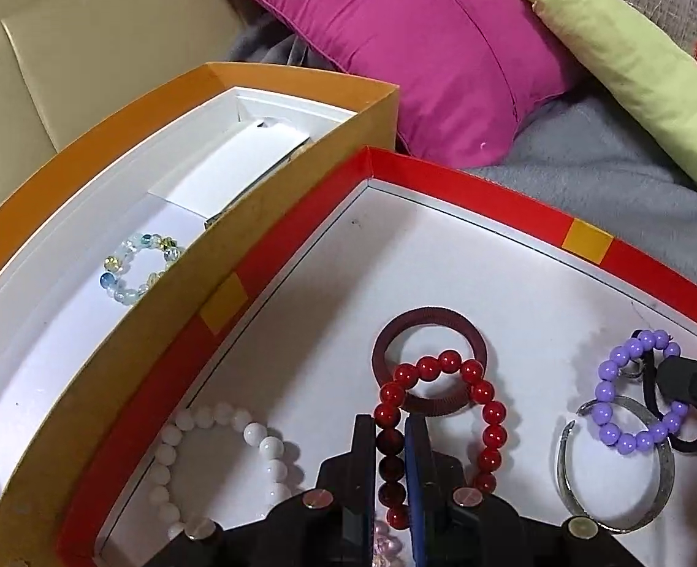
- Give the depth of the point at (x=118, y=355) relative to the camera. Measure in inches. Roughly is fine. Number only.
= 5
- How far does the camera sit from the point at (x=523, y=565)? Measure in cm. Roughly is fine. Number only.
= 5
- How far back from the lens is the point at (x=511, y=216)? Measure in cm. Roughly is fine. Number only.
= 19
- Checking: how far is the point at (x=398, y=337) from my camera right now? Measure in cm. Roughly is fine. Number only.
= 16
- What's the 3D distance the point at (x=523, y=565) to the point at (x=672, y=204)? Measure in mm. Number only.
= 364
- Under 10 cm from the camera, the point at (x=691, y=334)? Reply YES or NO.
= NO
